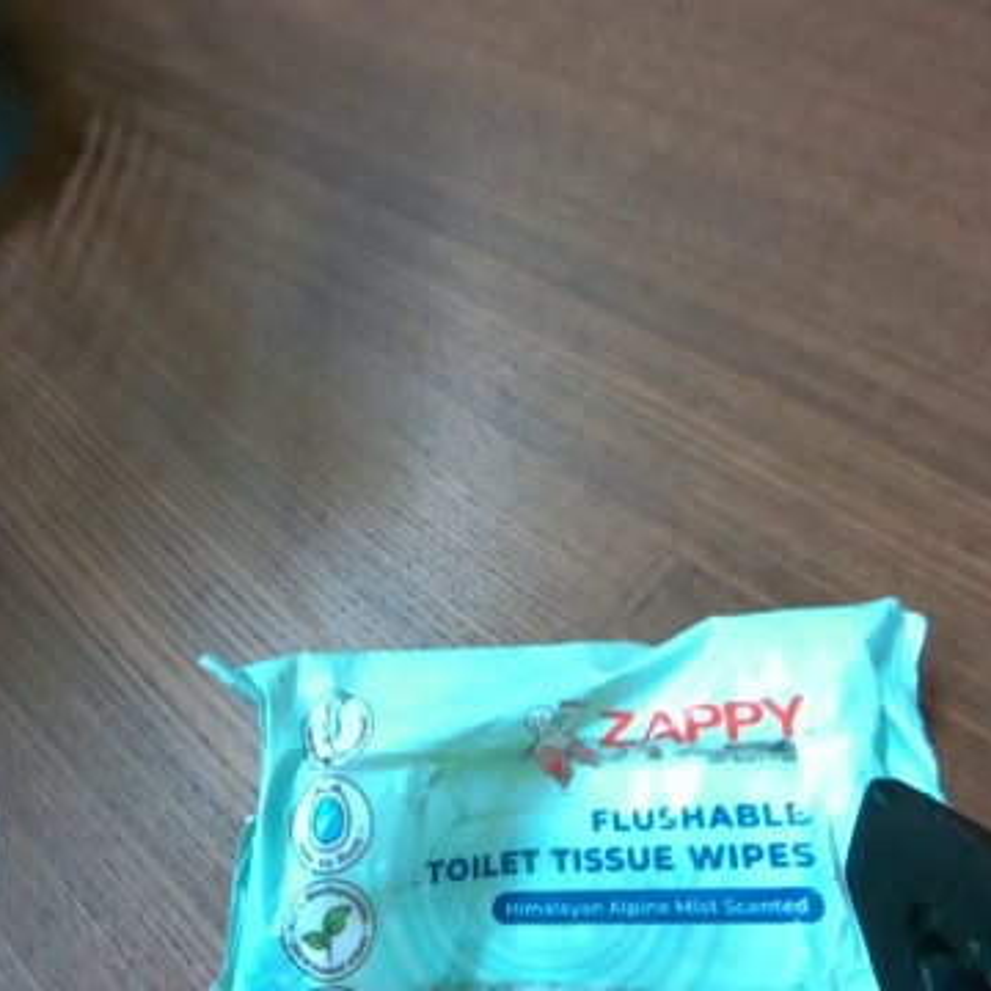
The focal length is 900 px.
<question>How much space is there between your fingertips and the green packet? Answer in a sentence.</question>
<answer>The gap is 5.8 centimetres.</answer>
